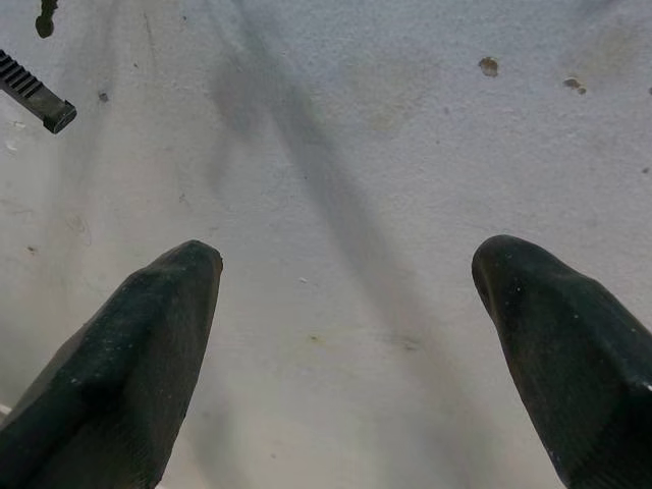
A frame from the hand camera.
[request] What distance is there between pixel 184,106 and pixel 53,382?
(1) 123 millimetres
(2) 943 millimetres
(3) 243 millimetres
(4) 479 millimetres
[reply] (3) 243 millimetres
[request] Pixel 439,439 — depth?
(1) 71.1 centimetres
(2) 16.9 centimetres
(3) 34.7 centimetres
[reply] (3) 34.7 centimetres
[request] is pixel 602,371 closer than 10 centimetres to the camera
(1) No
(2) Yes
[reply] (2) Yes
